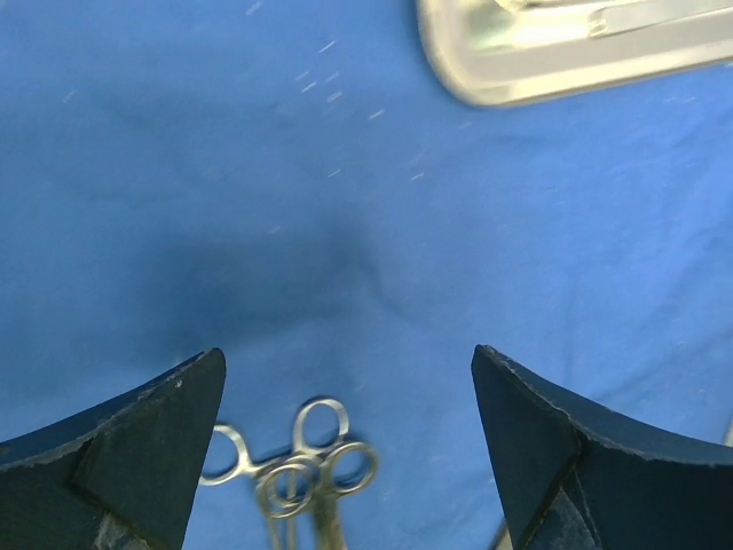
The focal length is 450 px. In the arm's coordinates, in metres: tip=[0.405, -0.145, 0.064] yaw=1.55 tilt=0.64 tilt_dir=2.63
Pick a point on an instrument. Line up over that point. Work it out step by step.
Instrument: pixel (314, 492)
Going straight down, the gripper lands at: (318, 307)
Offset right in the picture: about -0.006 m
Offset up in the picture: about -0.091 m
Picture right, in the arm's axes = (cos(yaw), sin(yaw)) = (cos(1.55), sin(1.55)) = (0.021, 1.000)
Picture up, in the arm's axes = (-sin(yaw), cos(yaw)) = (-1.000, 0.021)
Move = offset right * picture right + offset up * picture up = -0.006 * (0.021, 1.000) + (-0.091) * (-1.000, 0.021) = (0.091, -0.008) m
New position = tip + move = (0.405, -0.145) + (0.091, -0.008) = (0.496, -0.153) m
Distance to move = sqrt(0.091^2 + (-0.008)^2) = 0.091 m
Lined up already (within 0.02 m)? 0.091 >= 0.02, so no
